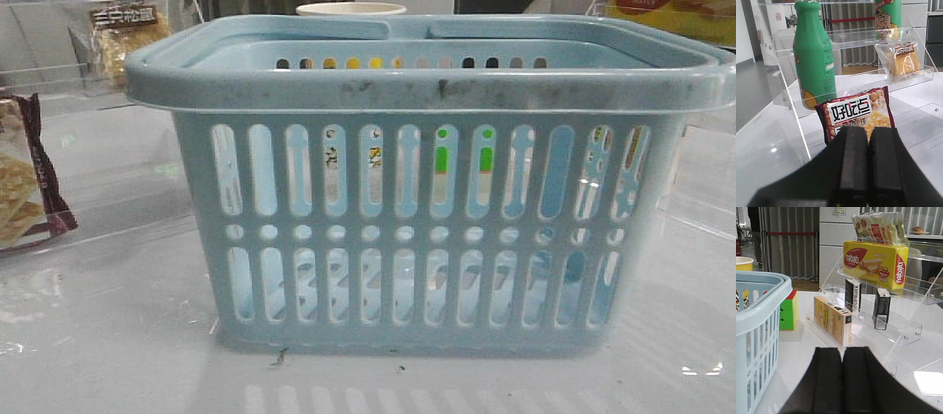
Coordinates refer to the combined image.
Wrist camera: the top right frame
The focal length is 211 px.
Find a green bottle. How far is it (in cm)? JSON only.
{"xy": [813, 56], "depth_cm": 34.9}
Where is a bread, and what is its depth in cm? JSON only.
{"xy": [901, 60], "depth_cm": 47.9}
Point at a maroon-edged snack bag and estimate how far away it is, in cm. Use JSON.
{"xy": [856, 114], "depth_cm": 36.6}
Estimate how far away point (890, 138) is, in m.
0.10
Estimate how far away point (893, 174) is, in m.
0.08
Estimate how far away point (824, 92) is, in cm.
37.5
